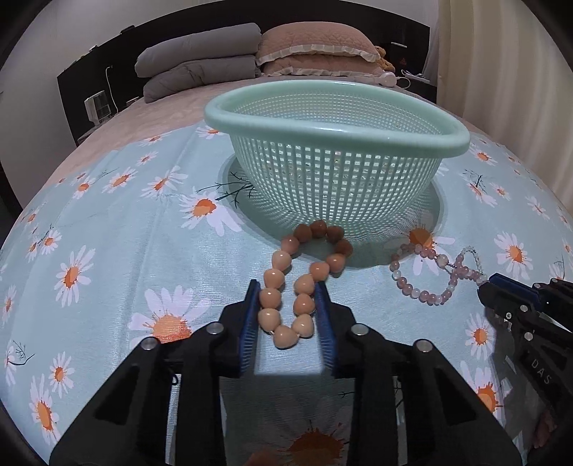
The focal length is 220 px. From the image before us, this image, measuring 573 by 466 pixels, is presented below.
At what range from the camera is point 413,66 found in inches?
43.32

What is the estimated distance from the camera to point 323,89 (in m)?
0.22

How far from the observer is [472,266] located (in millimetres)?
124

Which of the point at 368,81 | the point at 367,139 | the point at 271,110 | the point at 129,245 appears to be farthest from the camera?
the point at 368,81

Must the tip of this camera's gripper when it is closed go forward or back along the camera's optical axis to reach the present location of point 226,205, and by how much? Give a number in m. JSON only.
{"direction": "forward", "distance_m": 0.036}

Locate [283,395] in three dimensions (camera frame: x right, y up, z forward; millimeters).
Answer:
(-1, -74, 81)

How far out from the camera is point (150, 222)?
16.1 centimetres

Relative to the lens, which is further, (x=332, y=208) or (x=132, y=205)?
(x=132, y=205)

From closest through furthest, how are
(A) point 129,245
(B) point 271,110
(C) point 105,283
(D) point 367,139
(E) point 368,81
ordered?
(D) point 367,139, (C) point 105,283, (A) point 129,245, (B) point 271,110, (E) point 368,81

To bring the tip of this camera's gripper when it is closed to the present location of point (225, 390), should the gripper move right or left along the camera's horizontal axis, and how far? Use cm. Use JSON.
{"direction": "left", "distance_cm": 2.8}

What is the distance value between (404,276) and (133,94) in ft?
5.72

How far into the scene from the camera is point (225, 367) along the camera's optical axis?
0.06m

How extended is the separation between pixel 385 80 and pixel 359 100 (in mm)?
794

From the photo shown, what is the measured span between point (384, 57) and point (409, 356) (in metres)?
1.81

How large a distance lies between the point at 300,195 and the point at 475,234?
16.6 centimetres

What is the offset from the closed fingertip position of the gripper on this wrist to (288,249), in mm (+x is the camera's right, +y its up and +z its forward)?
(2, 25, 2)

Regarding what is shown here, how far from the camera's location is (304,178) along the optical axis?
110mm

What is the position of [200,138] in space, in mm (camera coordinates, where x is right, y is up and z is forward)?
(-122, 135, 278)

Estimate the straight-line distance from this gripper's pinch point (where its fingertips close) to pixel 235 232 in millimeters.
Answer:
51

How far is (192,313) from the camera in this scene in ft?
0.36

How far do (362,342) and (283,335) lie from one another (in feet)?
0.14

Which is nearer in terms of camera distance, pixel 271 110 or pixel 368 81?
pixel 271 110

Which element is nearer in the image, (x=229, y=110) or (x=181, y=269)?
(x=181, y=269)

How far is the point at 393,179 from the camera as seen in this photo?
99 millimetres

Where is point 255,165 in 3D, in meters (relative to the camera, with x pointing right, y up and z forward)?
(-0.017, 0.039, 0.123)

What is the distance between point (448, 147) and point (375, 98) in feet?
0.56

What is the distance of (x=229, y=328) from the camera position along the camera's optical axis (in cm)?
7.9
